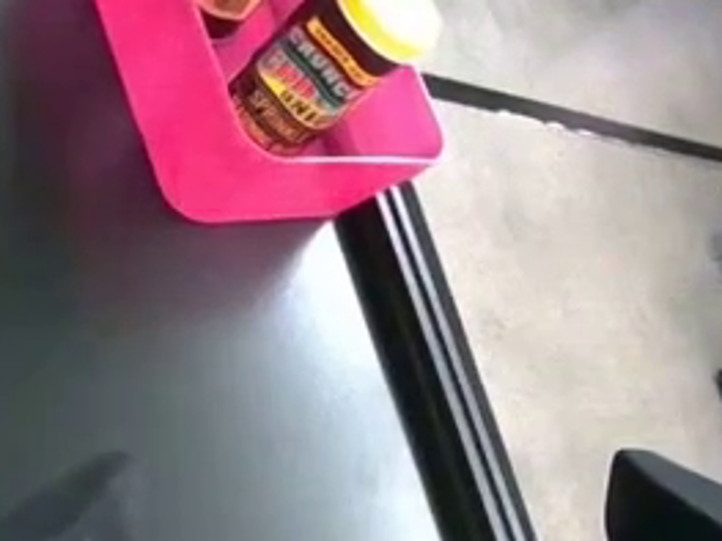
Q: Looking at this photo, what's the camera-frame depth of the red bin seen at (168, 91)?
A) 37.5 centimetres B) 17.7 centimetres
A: A) 37.5 centimetres
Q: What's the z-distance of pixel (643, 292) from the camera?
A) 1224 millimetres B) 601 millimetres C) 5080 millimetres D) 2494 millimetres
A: D) 2494 millimetres
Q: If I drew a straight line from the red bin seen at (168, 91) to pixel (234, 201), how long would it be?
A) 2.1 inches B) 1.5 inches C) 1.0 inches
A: A) 2.1 inches
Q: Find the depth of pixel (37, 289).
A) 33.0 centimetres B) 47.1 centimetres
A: A) 33.0 centimetres
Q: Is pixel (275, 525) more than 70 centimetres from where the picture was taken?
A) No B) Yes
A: A) No
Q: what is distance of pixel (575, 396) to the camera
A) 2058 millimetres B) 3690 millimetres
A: A) 2058 millimetres
